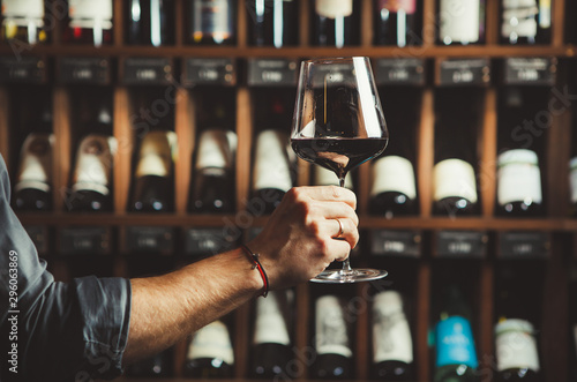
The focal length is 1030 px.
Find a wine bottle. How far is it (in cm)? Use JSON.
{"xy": [455, 152], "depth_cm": 168.7}
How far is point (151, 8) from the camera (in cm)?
164.0
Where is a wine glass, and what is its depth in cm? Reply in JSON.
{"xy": [339, 128], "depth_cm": 104.5}
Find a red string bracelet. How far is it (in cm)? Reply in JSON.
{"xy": [259, 268], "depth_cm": 105.9}
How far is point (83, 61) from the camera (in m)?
1.577
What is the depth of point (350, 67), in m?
1.046
